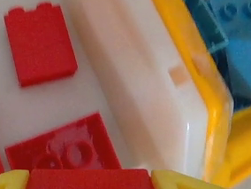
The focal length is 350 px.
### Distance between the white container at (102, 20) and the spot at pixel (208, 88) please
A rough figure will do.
Around 6cm

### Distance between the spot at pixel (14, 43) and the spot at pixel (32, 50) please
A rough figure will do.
Around 1cm

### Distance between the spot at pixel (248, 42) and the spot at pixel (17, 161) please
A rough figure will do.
Around 12cm

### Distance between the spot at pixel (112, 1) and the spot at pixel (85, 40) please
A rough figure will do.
Around 6cm

